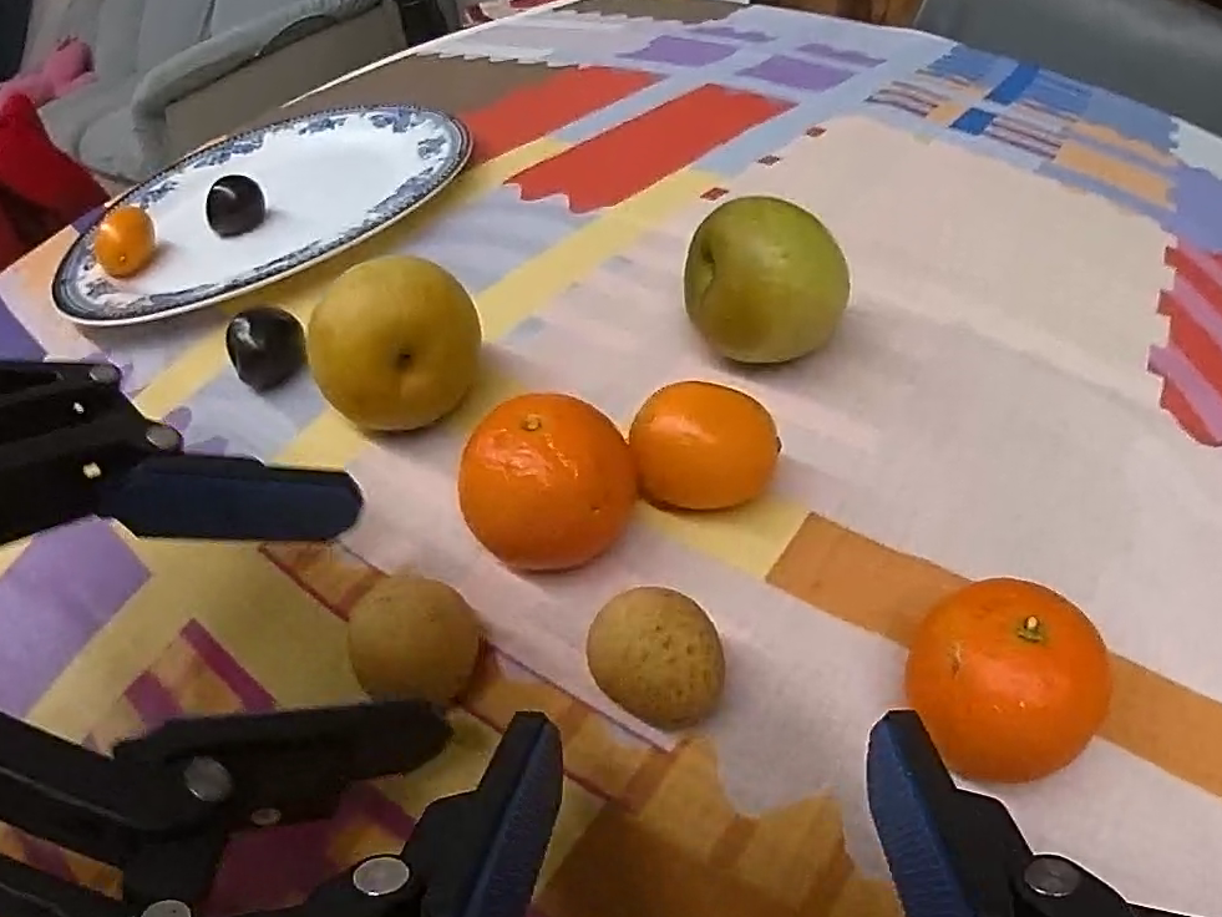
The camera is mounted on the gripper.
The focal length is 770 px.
1. With scissors working down from the picture's top, which of the green apple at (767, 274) or the small orange at (547, 471) do they reach first?
the green apple
2. Suppose the small orange at (547, 471) gets packed so it sits right over the green apple. In the photo, does the small orange at (547, 471) move left or right?
right
3. If a finger tracing straight across the picture must touch the green apple before the small orange at (547, 471), does it start from the left or right?
right
4. Suppose the image is rotated 180 degrees. Which of the small orange at (547, 471) or the green apple would end up nearer the top edge?
the small orange
